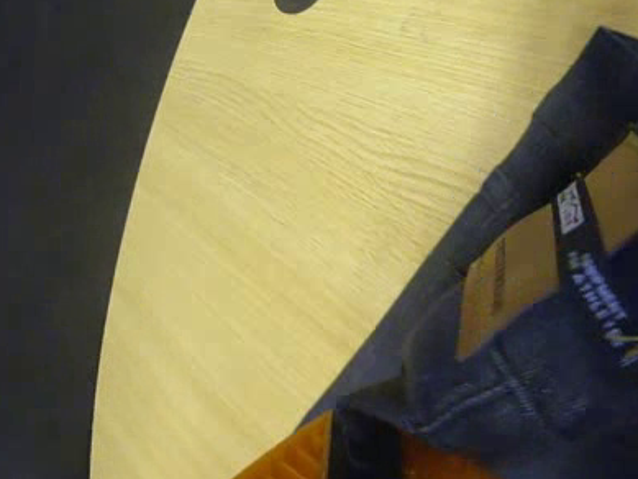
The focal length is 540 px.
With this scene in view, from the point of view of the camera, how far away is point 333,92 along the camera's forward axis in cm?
30.1

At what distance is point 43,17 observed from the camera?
1.091ft

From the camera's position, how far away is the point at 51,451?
1.744ft

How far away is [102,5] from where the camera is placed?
365mm

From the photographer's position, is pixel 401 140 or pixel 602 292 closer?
pixel 602 292

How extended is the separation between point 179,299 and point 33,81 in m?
0.232

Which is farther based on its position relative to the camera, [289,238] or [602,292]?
[289,238]

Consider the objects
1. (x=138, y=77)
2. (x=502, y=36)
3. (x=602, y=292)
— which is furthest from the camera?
(x=138, y=77)

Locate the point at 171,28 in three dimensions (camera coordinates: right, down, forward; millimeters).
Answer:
(-137, -214, 428)

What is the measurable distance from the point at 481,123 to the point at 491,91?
0.019 metres

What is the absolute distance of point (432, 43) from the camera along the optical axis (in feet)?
0.826

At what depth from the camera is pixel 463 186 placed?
237 millimetres

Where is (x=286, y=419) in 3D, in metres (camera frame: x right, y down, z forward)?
(-0.022, 0.130, 0.317)

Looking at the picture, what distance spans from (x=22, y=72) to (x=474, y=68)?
332 mm

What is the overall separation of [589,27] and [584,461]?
202 mm

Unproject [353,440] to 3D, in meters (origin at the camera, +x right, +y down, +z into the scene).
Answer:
(0.008, 0.057, 0.121)

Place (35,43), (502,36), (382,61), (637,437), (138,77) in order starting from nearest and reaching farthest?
(637,437)
(502,36)
(382,61)
(35,43)
(138,77)

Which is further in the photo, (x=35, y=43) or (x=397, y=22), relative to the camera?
(x=35, y=43)

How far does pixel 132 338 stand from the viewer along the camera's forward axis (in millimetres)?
478

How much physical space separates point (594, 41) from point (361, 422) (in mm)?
193

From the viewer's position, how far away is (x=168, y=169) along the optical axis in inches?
17.27

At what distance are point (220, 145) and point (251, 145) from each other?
0.129 ft

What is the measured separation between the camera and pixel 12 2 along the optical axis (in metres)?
0.307
